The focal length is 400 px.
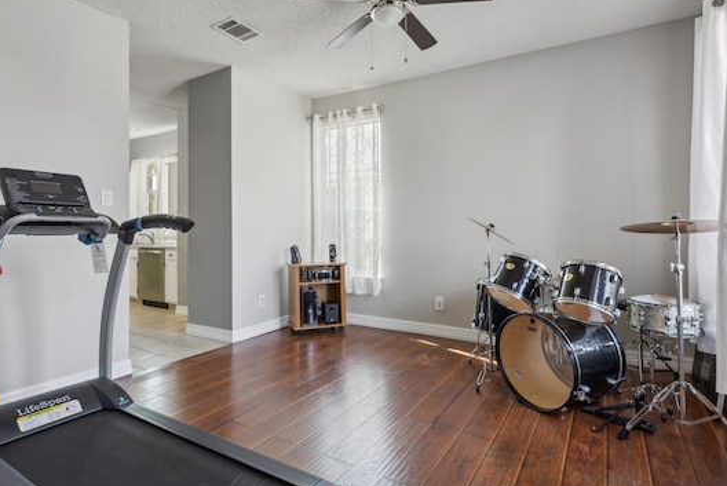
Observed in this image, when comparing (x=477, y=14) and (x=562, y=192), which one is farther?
(x=562, y=192)

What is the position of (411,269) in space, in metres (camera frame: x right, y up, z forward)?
(0.48, -0.27, 4.21)

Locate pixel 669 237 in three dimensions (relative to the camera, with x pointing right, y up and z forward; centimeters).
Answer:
(225, 5, 310)

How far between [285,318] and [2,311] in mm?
2552

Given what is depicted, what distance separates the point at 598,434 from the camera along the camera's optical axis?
7.14ft

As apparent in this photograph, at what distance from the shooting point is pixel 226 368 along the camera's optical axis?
3072 mm

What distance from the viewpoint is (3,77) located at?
2.24 metres

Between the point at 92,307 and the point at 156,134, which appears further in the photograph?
the point at 156,134

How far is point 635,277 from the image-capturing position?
3.24 m

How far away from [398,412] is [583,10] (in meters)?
3.01

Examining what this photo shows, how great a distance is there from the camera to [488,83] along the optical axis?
3.80 meters

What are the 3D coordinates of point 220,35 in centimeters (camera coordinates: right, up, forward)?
(-114, 166, 312)

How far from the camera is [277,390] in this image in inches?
104

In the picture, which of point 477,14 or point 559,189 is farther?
point 559,189

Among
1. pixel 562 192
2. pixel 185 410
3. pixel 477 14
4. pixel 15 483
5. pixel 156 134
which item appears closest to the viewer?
pixel 15 483

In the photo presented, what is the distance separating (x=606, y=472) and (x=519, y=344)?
854 millimetres

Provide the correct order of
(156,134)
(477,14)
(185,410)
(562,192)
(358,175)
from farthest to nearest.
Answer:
(156,134) → (358,175) → (562,192) → (477,14) → (185,410)

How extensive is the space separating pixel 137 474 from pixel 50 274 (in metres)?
1.70

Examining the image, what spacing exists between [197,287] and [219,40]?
2.32m

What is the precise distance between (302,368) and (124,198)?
1.85m

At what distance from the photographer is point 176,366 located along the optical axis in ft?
10.1

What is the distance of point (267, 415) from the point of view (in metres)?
2.29

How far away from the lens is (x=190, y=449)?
160cm
